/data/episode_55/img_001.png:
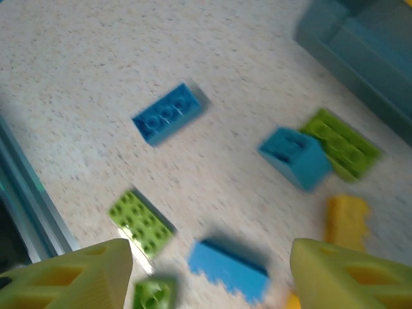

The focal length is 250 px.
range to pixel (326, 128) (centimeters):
21.7
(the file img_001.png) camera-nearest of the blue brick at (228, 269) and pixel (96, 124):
blue brick at (228, 269)
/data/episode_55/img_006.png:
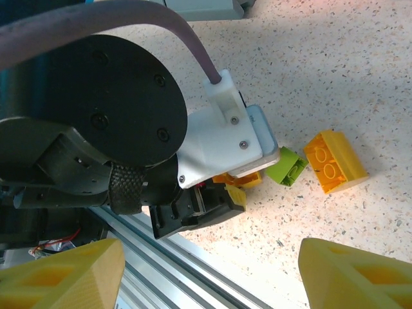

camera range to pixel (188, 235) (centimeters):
32.2
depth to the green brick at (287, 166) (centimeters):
22.9
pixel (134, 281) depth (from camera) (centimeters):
36.4
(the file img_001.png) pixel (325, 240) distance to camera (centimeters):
21.3
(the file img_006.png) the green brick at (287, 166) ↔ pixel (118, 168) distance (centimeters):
17.0
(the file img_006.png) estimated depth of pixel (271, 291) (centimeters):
24.9
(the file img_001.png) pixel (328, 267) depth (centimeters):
6.7
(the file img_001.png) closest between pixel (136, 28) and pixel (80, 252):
pixel (80, 252)
